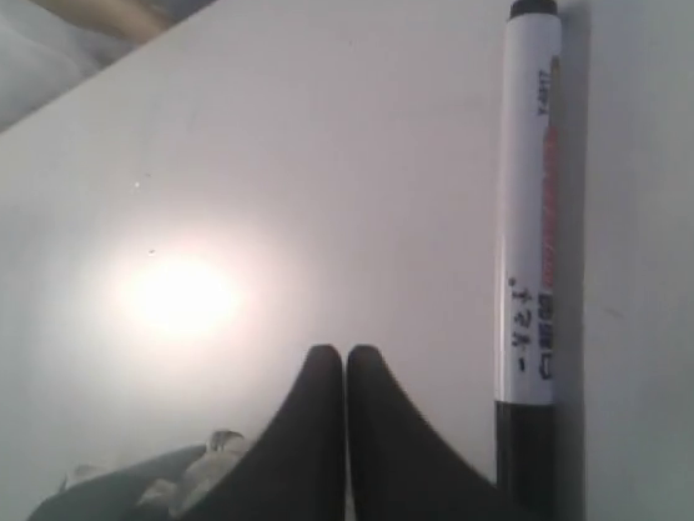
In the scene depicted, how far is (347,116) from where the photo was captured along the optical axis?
0.761 ft

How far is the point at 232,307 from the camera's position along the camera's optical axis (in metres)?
0.274

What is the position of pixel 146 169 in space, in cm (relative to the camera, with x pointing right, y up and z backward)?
(-12.3, 5.6, -37.3)

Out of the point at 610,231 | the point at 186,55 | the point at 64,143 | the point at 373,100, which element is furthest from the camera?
the point at 64,143

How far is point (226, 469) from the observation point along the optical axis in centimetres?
21.7

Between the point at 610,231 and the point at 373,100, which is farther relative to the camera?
the point at 373,100

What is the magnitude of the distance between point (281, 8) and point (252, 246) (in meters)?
0.111

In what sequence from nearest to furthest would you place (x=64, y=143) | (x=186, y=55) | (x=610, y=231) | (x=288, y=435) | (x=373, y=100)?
(x=288, y=435) < (x=610, y=231) < (x=373, y=100) < (x=186, y=55) < (x=64, y=143)

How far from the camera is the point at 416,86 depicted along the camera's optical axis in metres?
0.206

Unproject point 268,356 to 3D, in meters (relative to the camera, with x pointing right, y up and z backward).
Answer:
(-0.031, -0.038, -0.247)

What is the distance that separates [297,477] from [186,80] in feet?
1.028

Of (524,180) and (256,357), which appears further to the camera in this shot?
(256,357)

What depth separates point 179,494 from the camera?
230 millimetres

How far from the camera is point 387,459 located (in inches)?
3.11

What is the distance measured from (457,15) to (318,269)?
0.326ft

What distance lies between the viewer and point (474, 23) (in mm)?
191

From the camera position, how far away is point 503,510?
0.220 feet

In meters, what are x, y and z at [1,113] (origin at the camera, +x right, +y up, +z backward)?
(-0.403, 0.172, -0.708)

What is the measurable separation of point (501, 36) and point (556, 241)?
0.066 metres

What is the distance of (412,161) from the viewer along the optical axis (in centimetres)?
20.2

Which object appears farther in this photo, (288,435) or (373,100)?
(373,100)

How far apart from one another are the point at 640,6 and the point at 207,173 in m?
0.214
